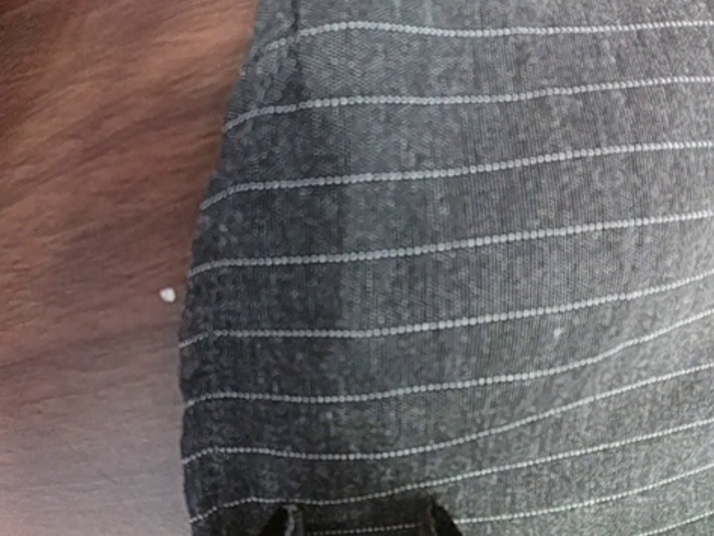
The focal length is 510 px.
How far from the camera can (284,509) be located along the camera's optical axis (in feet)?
0.289

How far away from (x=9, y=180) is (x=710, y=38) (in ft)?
0.463

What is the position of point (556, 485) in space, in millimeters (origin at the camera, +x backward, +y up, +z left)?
(-86, -42, -38)

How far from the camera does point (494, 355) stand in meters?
0.083

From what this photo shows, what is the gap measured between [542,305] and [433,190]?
0.027 meters

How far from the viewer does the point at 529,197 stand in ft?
0.267

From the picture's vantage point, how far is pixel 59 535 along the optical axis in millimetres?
96

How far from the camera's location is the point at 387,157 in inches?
3.18

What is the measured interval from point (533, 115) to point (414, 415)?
0.055 metres

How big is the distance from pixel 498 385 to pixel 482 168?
0.122 feet

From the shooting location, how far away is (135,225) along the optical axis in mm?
84

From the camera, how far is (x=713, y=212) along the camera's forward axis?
8.0 cm

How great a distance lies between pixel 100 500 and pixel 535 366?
95 mm

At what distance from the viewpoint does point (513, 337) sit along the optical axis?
0.083 metres

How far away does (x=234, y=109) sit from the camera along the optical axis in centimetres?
8.0

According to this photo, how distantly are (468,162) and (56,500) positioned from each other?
0.373 feet

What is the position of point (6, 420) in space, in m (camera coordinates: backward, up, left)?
(-0.091, -0.034, 0.078)

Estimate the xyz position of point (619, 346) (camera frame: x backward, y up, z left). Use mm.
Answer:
(-85, -14, -48)
